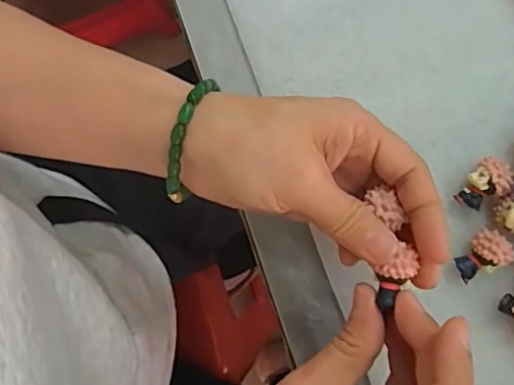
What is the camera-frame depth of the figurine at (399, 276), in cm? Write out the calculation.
Edge pixels: (413, 248), (378, 310)
True size parallel to the image plane ~ 3.0 cm
Apparent size = sqrt((413 - 378)**2 + (310 - 248)**2) = 71 px
Focal length ~ 550 px
Depth = focal length * true size / apparent size = 550 * 3.0 / 71 = 23.2 cm
